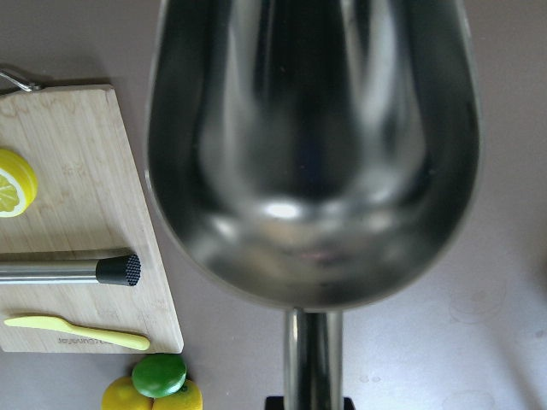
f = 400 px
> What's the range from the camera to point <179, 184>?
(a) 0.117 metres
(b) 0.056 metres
a
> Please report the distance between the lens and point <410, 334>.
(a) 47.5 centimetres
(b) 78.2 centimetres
a
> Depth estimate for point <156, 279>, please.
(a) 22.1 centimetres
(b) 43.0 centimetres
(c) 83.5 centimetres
b
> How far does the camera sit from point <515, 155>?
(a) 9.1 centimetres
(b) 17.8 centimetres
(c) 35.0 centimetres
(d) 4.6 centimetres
c
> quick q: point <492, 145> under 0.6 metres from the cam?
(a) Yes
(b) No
a
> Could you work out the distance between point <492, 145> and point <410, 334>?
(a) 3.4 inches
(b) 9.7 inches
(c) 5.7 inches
b
